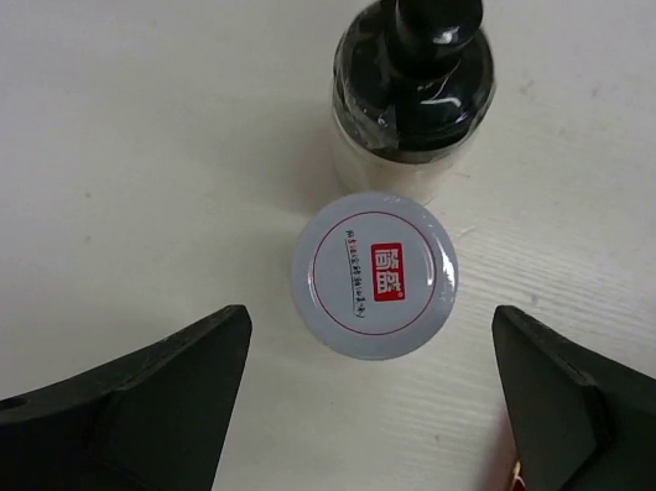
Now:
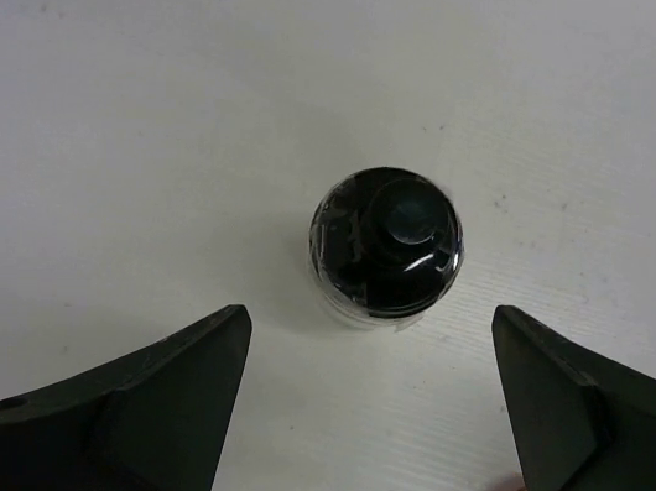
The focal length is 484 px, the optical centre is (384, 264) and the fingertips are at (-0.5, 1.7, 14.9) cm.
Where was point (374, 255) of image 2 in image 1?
[403, 71]
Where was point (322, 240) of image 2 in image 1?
[348, 63]
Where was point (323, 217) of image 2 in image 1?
[348, 41]
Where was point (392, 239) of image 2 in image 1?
[427, 34]
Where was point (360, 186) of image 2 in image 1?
[387, 5]
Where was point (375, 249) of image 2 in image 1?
[405, 61]
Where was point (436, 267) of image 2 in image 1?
[468, 93]
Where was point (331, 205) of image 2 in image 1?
[355, 29]
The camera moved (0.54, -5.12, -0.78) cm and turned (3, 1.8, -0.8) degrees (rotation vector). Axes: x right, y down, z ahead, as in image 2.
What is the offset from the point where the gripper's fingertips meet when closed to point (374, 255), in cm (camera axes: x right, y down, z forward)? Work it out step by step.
In image 1: (403, 71)
Lens distortion: small
Without the rotation = (403, 71) rotated by (-3, -1.8, 0.8) degrees = (390, 100)
Disparity in y = 100 - 255 = -155 px
Pixels from centre = 100 - 264 = -164 px
Depth = (focal length × move down - pixels from centre × move ahead) / disparity = (484 × (-5.12) - (-164) × (-0.78)) / (-155) = (-2478.08 - 127.92) / (-155) = -2606 / (-155) = 16.8 cm
Right of the camera = (x - centre x) × depth / focal length = (374 - 384) × 16.8 / 484 = -0.3 cm
Down from the camera = (y - centre y) × depth / focal length = (255 - 264) × 16.8 / 484 = -0.3 cm
Offset = (right, down, depth) - fingertips = (-0.3, -0.3, 16.8) - (-0.5, 1.7, 14.9) = (0.2, -2.0, 1.9) cm
Between the fingers? no
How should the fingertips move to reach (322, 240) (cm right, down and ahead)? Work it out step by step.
In image 1: (348, 63)
Lens distortion: small
Without the rotation = (348, 63) rotated by (-3, -1.8, 0.8) degrees = (336, 91)
Disparity in y = 91 - 240 = -149 px
Pixels from centre = 91 - 264 = -173 px
Depth = (focal length × move down - pixels from centre × move ahead) / disparity = (484 × (-5.12) - (-173) × (-0.78)) / (-149) = (-2478.08 - 134.94) / (-149) = -2613.02 / (-149) = 17.5 cm
Right of the camera = (x - centre x) × depth / focal length = (322 - 384) × 17.5 / 484 = -2.2 cm
Down from the camera = (y - centre y) × depth / focal length = (240 - 264) × 17.5 / 484 = -0.9 cm
Offset = (right, down, depth) - fingertips = (-2.2, -0.9, 17.5) - (-0.5, 1.7, 14.9) = (-1.7, -2.6, 2.6) cm
Between the fingers? no
